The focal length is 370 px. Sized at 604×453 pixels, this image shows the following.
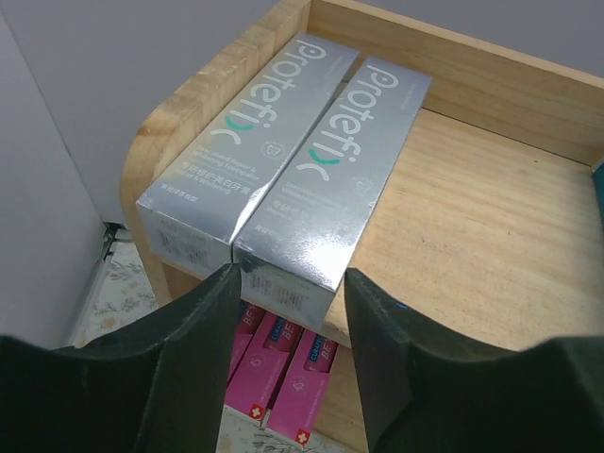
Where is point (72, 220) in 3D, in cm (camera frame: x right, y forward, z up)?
(-34.6, 57.1, 1.5)

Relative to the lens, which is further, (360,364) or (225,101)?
(225,101)

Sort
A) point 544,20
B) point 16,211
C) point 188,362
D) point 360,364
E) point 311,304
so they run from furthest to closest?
1. point 16,211
2. point 544,20
3. point 311,304
4. point 360,364
5. point 188,362

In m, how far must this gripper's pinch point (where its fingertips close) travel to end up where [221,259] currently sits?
0.029

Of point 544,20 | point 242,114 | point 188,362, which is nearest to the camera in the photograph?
point 188,362

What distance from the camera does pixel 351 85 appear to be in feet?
0.682

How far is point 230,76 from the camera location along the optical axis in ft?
0.593

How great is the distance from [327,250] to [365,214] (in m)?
0.025

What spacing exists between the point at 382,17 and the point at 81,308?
60.7 centimetres

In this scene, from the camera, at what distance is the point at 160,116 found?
6.08 inches

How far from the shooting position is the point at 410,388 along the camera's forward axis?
6.3 centimetres

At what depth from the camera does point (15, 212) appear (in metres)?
0.442

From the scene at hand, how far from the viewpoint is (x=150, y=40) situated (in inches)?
15.85

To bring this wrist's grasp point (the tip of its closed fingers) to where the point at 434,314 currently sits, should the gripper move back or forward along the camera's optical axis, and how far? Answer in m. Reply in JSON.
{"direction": "forward", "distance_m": 0.025}

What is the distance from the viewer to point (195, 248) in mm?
152

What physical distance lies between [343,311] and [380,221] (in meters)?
0.060

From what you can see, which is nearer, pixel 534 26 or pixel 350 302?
pixel 350 302

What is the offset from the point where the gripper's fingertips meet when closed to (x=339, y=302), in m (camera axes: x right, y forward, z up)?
(0.022, 0.022, -0.015)

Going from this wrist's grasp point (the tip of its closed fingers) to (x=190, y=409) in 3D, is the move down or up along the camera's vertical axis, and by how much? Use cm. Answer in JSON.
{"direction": "down", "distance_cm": 2.2}

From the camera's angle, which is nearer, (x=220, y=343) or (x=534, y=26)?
(x=220, y=343)

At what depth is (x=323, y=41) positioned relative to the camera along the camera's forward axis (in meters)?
0.233

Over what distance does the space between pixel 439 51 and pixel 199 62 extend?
28.6 centimetres

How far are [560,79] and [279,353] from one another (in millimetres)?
291

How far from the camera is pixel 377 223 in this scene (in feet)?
0.664

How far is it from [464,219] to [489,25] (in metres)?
0.273

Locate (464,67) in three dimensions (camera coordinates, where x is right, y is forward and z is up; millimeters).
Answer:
(111, 238, 106)

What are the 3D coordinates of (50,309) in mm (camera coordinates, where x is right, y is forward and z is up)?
(-357, 536, -116)
